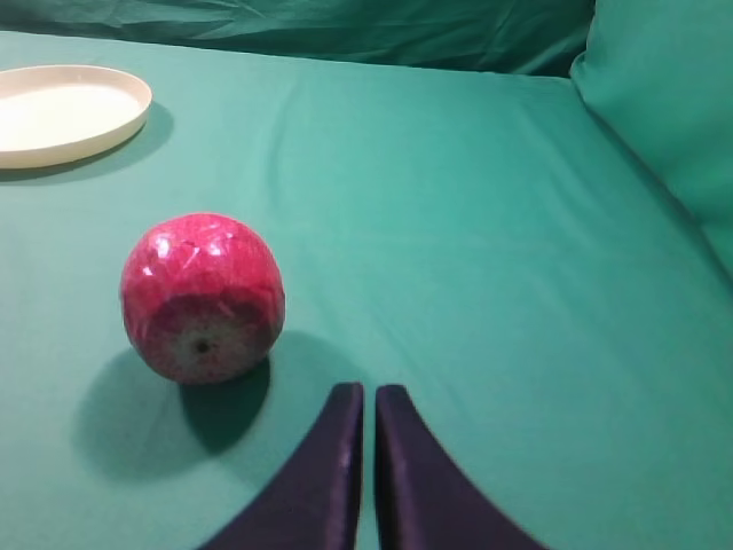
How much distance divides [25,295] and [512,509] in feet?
0.908

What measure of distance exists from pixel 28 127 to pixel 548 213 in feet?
1.407

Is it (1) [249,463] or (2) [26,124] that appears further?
(2) [26,124]

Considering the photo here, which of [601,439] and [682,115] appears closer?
[601,439]

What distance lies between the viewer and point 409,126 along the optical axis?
1.743ft

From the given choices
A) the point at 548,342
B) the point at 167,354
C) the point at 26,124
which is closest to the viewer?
the point at 167,354

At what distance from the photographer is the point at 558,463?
0.255 m

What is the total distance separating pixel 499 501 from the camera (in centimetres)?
23.8

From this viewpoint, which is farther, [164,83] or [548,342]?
[164,83]

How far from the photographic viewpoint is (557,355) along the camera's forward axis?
0.308 metres

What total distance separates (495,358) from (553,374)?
30 millimetres

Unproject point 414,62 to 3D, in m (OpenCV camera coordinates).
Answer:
(0.065, -0.271, 0.755)

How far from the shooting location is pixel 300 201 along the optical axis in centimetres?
41.4

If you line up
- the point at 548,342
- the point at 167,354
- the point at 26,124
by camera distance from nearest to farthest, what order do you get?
the point at 167,354
the point at 548,342
the point at 26,124

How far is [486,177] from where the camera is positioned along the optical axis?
462mm

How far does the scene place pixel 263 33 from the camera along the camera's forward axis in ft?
2.415

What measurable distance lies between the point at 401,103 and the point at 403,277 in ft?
0.920

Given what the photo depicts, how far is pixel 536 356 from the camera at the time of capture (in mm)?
306

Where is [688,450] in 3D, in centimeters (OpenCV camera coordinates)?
(15.0, 8.6, 26.5)

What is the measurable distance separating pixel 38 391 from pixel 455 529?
0.846ft

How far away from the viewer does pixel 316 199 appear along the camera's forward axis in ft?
1.368

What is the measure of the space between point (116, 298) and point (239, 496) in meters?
0.147

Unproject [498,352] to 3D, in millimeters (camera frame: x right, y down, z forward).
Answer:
(72, 47, 306)
